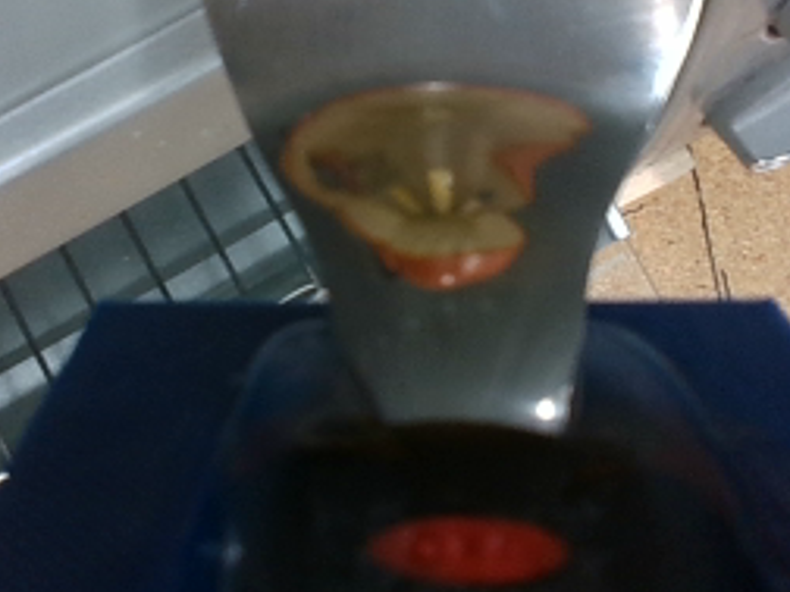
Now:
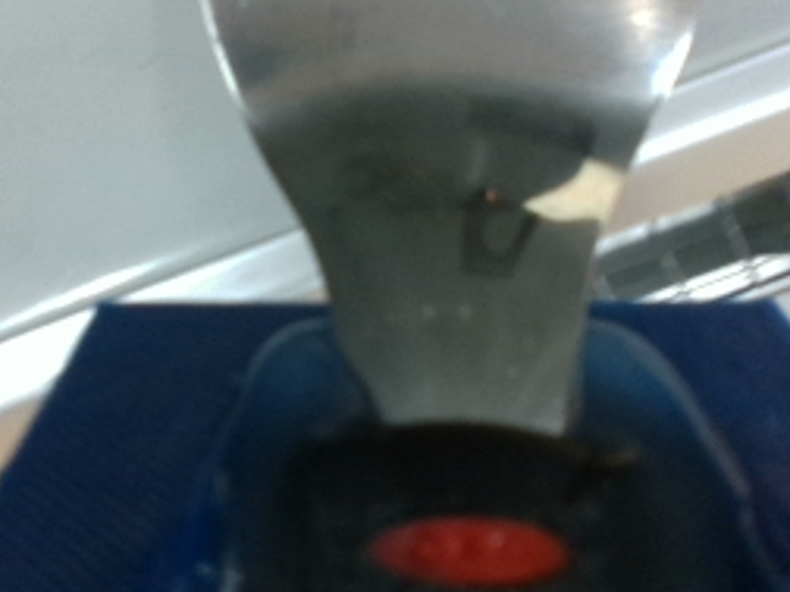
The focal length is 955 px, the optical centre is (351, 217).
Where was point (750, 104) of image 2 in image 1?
out of view
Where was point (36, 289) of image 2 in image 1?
out of view
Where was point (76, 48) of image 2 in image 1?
out of view
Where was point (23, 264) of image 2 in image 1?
out of view
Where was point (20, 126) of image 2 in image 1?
out of view
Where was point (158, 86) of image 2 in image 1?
out of view
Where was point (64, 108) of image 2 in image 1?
out of view
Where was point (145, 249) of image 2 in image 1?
out of view
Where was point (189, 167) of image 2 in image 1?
out of view
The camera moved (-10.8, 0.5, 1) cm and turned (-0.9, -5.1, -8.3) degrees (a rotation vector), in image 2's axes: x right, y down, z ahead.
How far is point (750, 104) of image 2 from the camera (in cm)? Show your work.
In image 1: out of view, so can't triangulate
Depth by eye ≈ 13.9 cm
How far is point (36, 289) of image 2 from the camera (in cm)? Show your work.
In image 1: out of view, so can't triangulate
Depth by eye ≈ 14.3 cm
